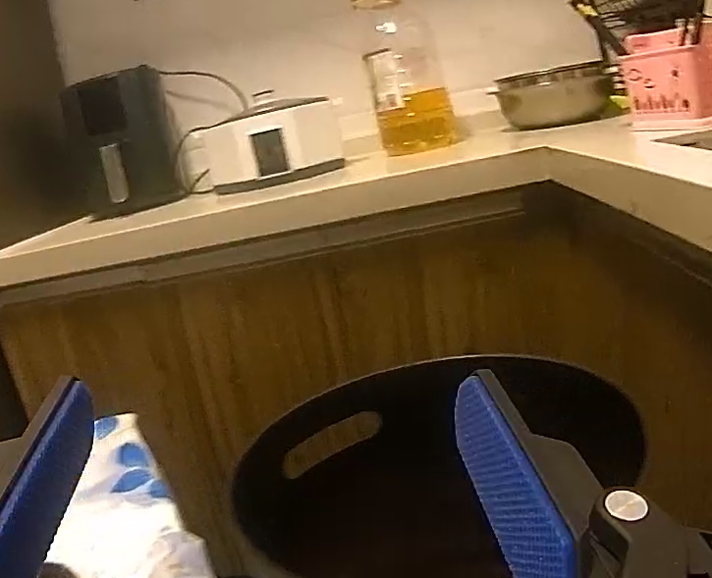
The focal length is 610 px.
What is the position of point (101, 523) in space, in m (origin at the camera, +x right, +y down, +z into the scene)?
(-0.186, 0.183, 0.409)

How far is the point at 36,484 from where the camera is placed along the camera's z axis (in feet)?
0.272

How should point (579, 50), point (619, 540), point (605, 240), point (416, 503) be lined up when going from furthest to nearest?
point (579, 50), point (605, 240), point (416, 503), point (619, 540)

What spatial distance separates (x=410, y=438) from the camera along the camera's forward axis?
422 mm

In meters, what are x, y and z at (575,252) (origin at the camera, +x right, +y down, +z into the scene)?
(0.318, -0.047, 0.836)

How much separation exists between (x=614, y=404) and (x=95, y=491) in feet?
1.306

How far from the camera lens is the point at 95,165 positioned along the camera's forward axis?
1.133 meters

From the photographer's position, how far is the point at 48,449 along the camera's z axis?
0.291ft

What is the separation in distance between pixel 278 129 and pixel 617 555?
1.060 meters

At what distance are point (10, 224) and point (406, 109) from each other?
0.820m

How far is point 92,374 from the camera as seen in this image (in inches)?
37.74

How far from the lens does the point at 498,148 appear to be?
872 mm

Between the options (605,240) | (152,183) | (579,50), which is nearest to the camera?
(605,240)

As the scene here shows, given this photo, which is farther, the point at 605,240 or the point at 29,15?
the point at 29,15

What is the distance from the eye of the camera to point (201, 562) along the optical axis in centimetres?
36.0

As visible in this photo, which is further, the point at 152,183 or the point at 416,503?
the point at 152,183

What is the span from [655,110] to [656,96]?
2.0cm

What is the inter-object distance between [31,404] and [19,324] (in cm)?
16.1

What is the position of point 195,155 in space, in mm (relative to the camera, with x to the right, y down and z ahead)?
(-360, -301, 1319)

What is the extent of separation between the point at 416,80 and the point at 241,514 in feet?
3.290

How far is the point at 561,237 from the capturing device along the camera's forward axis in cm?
86.2

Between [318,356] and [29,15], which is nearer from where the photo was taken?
[318,356]

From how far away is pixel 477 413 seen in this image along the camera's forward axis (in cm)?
11.7
